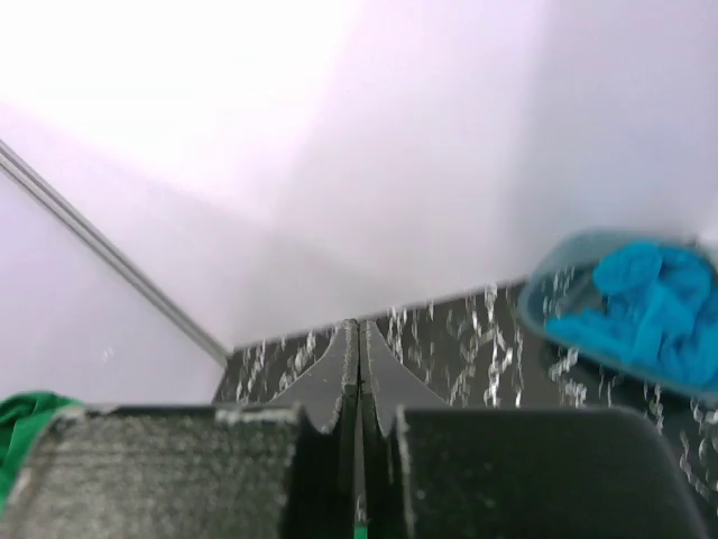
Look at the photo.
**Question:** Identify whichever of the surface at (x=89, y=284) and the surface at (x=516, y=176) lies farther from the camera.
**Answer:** the surface at (x=89, y=284)

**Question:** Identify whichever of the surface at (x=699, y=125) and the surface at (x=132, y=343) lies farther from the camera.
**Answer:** the surface at (x=132, y=343)

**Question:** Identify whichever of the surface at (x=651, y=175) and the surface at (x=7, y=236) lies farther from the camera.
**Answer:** the surface at (x=7, y=236)

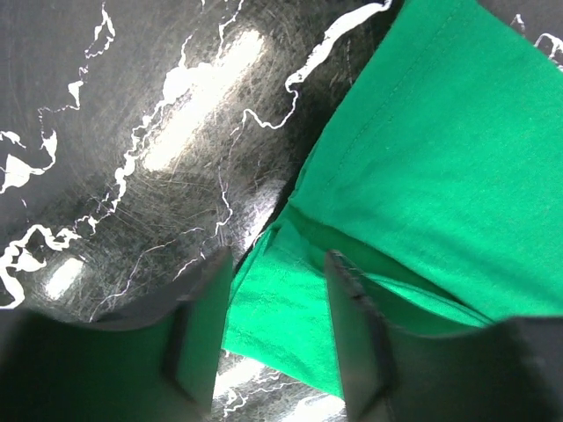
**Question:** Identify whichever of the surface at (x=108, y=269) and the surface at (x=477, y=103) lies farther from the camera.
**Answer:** the surface at (x=108, y=269)

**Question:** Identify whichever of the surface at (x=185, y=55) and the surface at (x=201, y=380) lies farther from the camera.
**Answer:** the surface at (x=185, y=55)

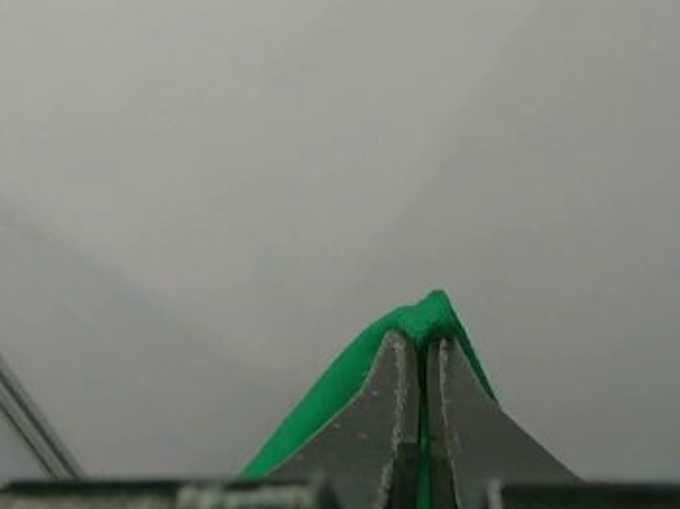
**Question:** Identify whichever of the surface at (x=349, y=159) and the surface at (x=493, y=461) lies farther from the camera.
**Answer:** the surface at (x=349, y=159)

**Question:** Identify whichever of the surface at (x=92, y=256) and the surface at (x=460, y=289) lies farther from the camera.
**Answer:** the surface at (x=92, y=256)

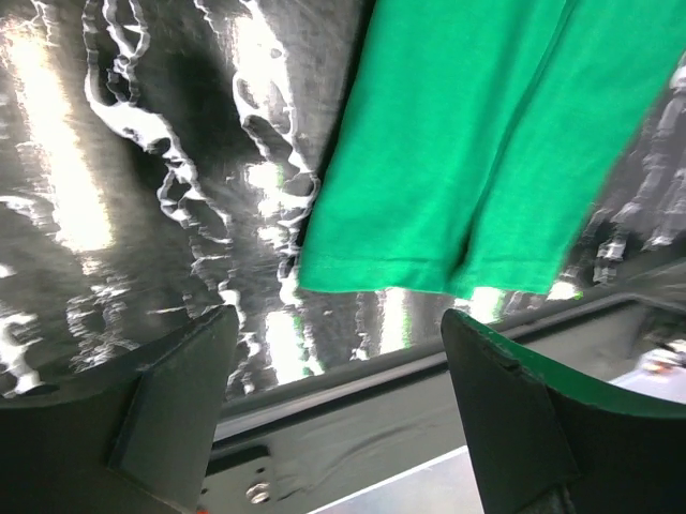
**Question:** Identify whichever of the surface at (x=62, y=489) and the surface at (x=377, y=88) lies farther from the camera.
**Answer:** the surface at (x=377, y=88)

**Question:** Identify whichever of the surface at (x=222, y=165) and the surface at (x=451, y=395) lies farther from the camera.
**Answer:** the surface at (x=451, y=395)

